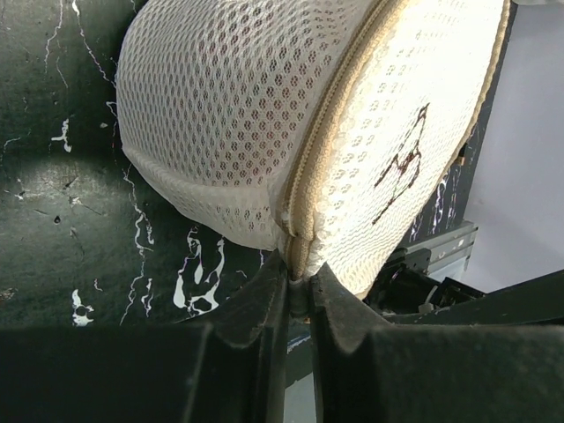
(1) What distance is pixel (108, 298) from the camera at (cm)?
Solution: 23.7 cm.
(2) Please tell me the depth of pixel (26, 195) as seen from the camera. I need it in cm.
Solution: 19.2 cm.
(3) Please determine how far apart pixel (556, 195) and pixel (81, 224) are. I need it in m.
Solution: 0.653 m.
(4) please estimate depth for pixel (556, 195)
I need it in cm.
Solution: 57.3 cm.
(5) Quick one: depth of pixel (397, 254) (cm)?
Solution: 49.7 cm.
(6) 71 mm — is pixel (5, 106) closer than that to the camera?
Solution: No.
